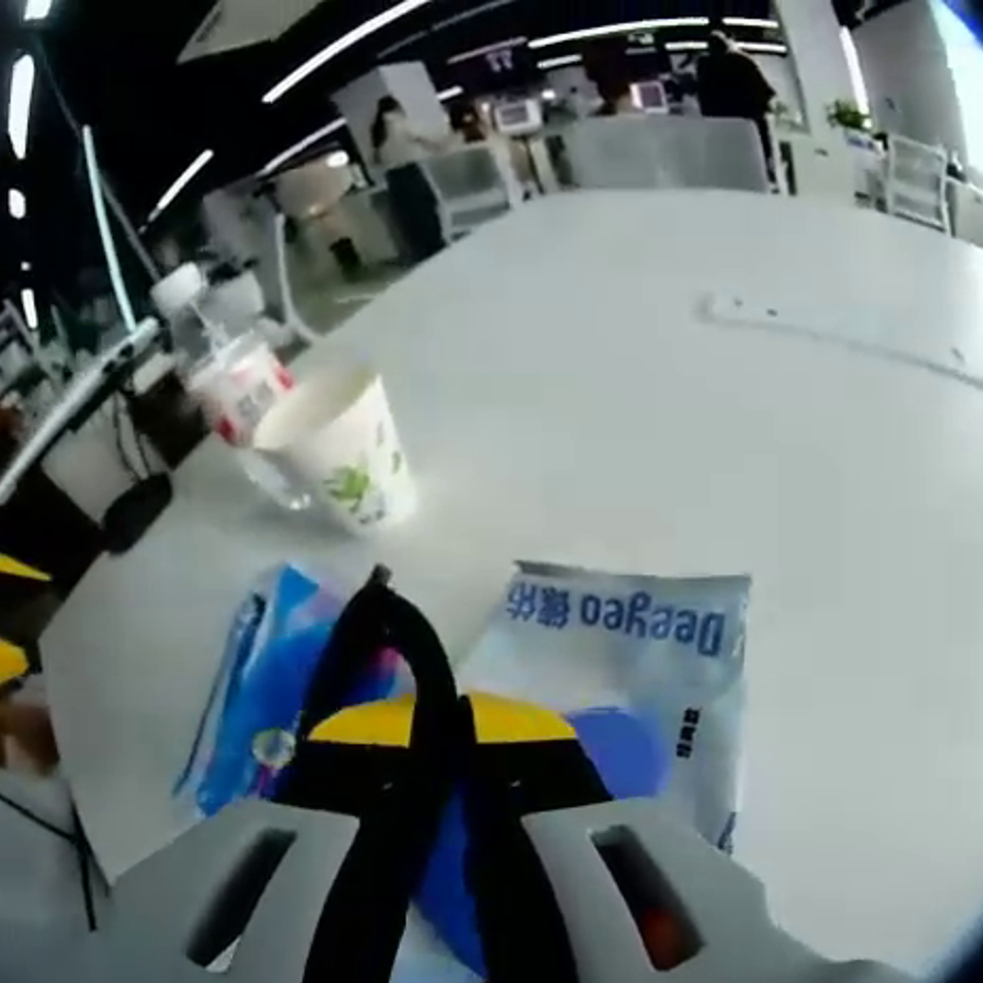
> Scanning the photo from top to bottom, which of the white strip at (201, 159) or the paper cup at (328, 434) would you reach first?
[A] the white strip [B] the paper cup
A
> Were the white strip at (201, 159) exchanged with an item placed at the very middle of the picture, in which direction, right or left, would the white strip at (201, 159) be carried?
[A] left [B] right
B
